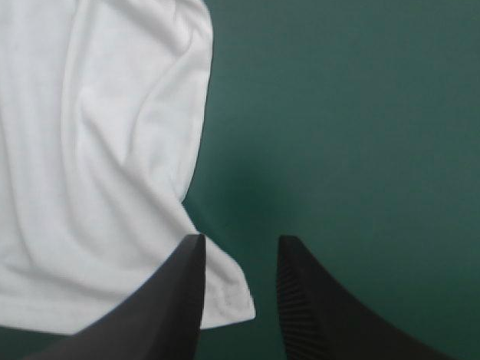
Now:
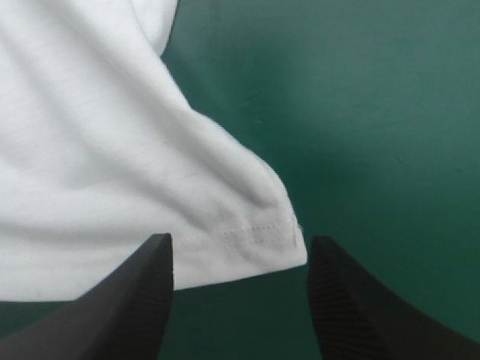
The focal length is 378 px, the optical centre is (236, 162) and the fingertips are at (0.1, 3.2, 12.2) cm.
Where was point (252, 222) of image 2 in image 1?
[225, 292]
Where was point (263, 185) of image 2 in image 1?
[231, 271]
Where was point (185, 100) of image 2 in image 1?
[193, 225]
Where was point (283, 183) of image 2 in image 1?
[242, 270]
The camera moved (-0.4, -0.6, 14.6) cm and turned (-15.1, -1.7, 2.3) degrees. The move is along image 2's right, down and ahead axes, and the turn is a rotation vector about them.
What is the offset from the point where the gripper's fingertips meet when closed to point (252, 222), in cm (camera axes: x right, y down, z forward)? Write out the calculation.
Match in image 1: (225, 292)
Lens distortion: small, but the shift is too small to rely on once the turn is undone
Depth ≈ 15.9 cm
Right of the camera = (x - centre x) · depth / focal length = (252 - 236) · 15.9 / 378 = 0.7 cm
Down from the camera = (y - centre y) · depth / focal length = (222 - 162) · 15.9 / 378 = 2.5 cm
Offset = (right, down, depth) - fingertips = (0.7, 2.5, 15.9) - (0.1, 3.2, 12.2) = (0.6, -0.7, 3.7) cm
Between the fingers? no
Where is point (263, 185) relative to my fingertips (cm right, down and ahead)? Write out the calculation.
Match in image 1: (231, 271)
Lens distortion: small
Without the rotation = (231, 271) rotated by (15.1, 1.7, -2.3) degrees = (245, 168)
Parallax in x = 245 - 263 = -18 px
Pixels from centre = 245 - 236 = 9 px
Depth = (focal length · move right - pixels from centre · move ahead) / parallax = (378 · (-0.4) - 9 · 14.6) / (-18) = (-151.2 - 131.4) / (-18) = -282.6 / (-18) = 15.7 cm
Right of the camera = (x - centre x) · depth / focal length = (263 - 236) · 15.7 / 378 = 1.1 cm
Down from the camera = (y - centre y) · depth / focal length = (185 - 162) · 15.7 / 378 = 1.0 cm
Offset = (right, down, depth) - fingertips = (1.1, 1.0, 15.7) - (0.1, 3.2, 12.2) = (1.0, -2.2, 3.5) cm
Between the fingers? no
